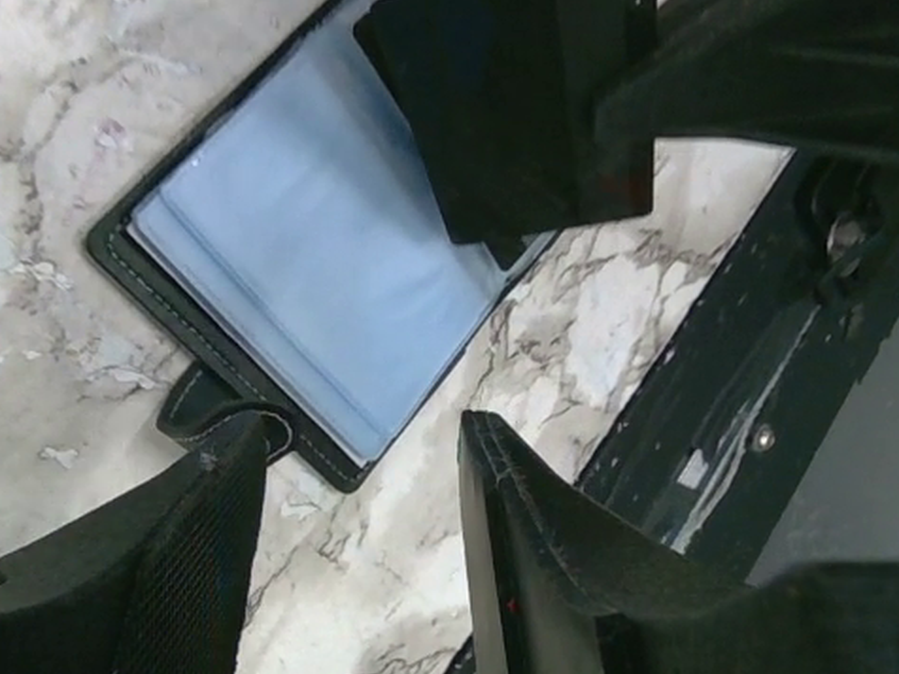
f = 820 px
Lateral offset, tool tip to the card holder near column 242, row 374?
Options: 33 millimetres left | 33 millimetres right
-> 33 millimetres left
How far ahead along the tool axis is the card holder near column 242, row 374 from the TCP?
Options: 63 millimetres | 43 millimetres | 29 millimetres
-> 43 millimetres
